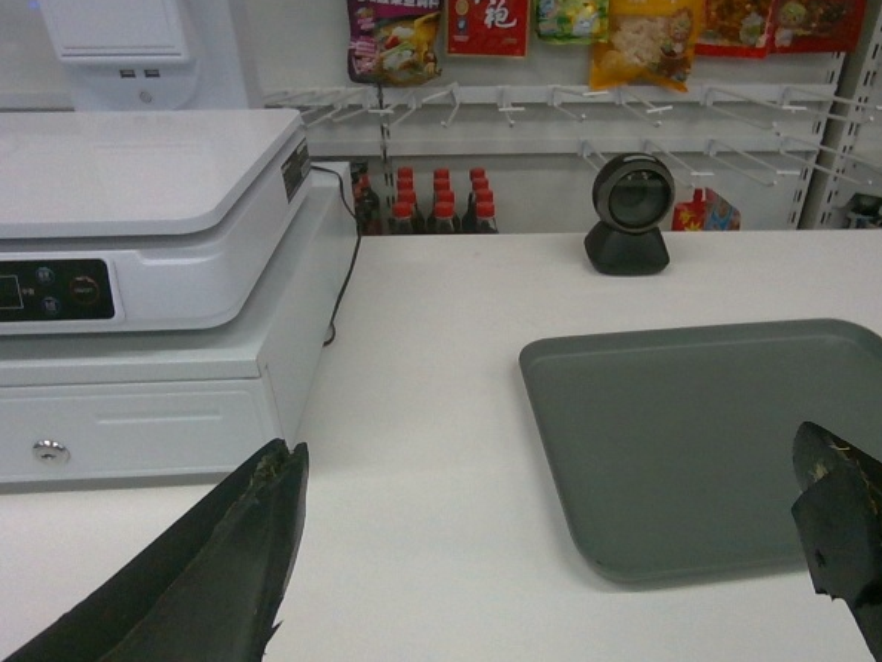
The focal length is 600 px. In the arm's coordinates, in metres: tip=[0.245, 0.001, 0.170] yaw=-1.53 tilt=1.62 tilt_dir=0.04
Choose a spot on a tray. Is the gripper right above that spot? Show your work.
Tray: at (668, 428)
Where the gripper would land: below the picture
Gap right in the picture ≈ 0.136 m
Gap up in the picture ≈ 0.289 m
Picture right, in the arm's axes = (cos(yaw), sin(yaw)) = (cos(-1.53), sin(-1.53)) = (0.041, -0.999)
Picture up, in the arm's axes = (-sin(yaw), cos(yaw)) = (0.999, 0.041)
Move = gap right × picture right + gap up × picture up = 0.136 × (0.041, -0.999) + 0.289 × (0.999, 0.041) = (0.294, -0.124) m
Target = tip + move = (0.245, 0.001) + (0.294, -0.124) = (0.539, -0.123) m
Length of the move = √(0.294² + (-0.124)²) = 0.319 m
Lined up (within 0.02 m)? 0.319 ≥ 0.02, so no
